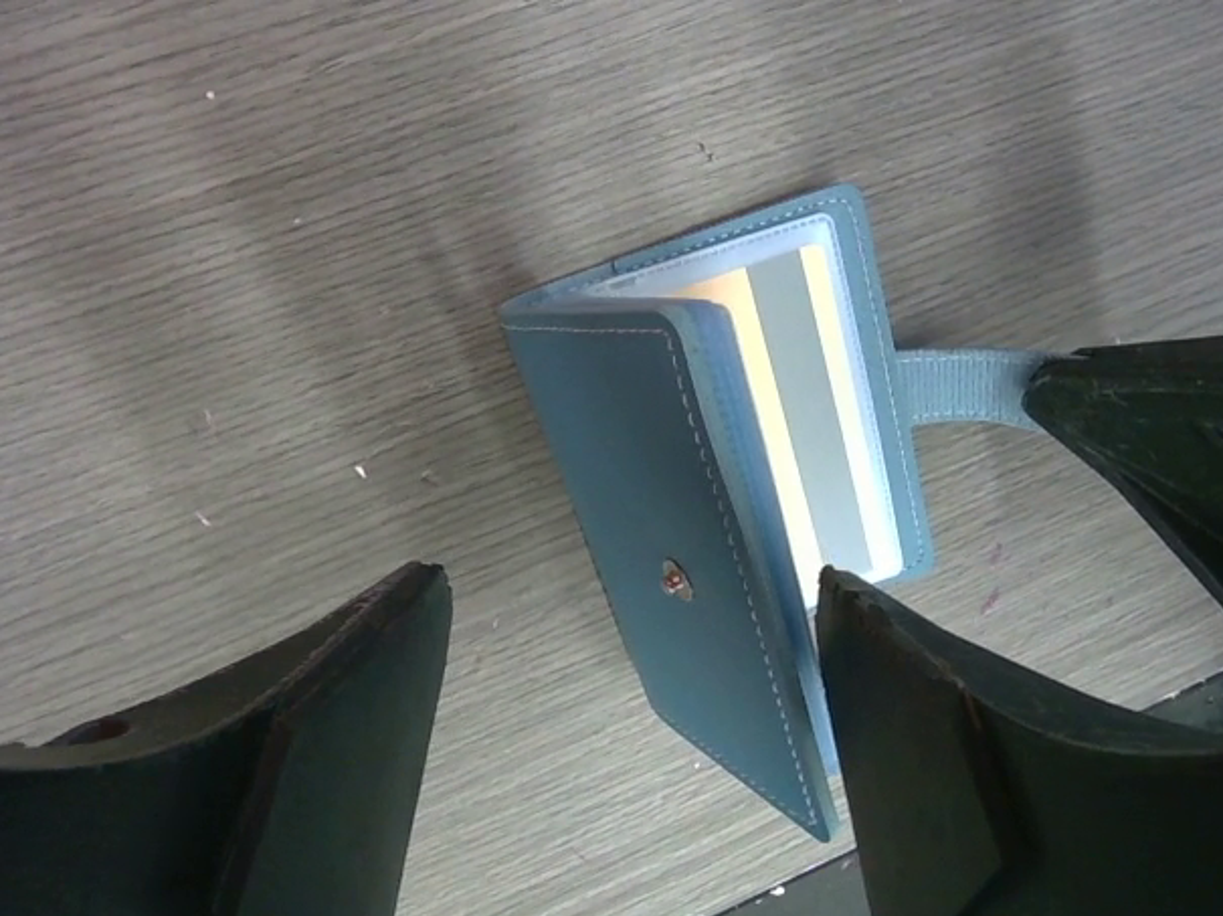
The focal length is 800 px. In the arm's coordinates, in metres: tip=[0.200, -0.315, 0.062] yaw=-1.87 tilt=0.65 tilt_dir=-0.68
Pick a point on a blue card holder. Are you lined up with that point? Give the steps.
Blue card holder: at (639, 375)
Going straight down, the gripper lands at: (598, 540)
Offset right in the image ≈ -0.001 m
Offset up in the image ≈ 0.041 m
Image right, in the arm's axes = (cos(yaw), sin(yaw)) = (cos(-1.87), sin(-1.87)) = (-0.295, -0.956)
Image up, in the arm's axes = (-sin(yaw), cos(yaw)) = (0.956, -0.295)
Move = offset right × image right + offset up × image up = -0.001 × (-0.295, -0.956) + 0.041 × (0.956, -0.295) = (0.039, -0.011) m
Goal = tip + move = (0.200, -0.315) + (0.039, -0.011) = (0.239, -0.326) m
Distance to move = √(0.039² + (-0.011)²) = 0.041 m
Lined up (within 0.02 m)? 0.041 ≥ 0.02, so no
